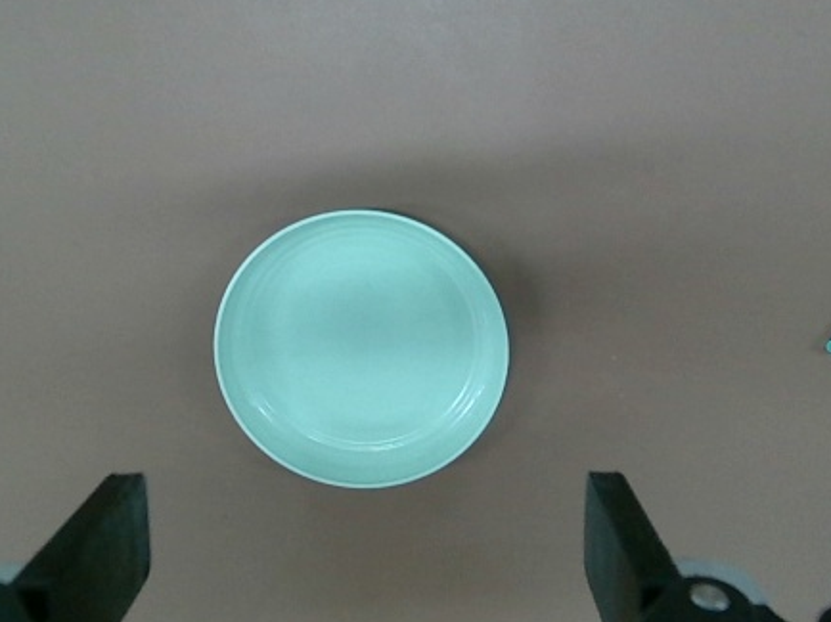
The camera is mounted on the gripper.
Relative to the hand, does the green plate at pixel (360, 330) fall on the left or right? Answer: left
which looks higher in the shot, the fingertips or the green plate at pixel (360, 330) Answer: the green plate at pixel (360, 330)
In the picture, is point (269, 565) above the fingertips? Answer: no
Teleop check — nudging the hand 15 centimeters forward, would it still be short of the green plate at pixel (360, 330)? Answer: yes
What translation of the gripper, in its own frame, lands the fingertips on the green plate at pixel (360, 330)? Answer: 2.8 centimeters to the left, 5.3 centimeters down, 35.0 centimeters forward
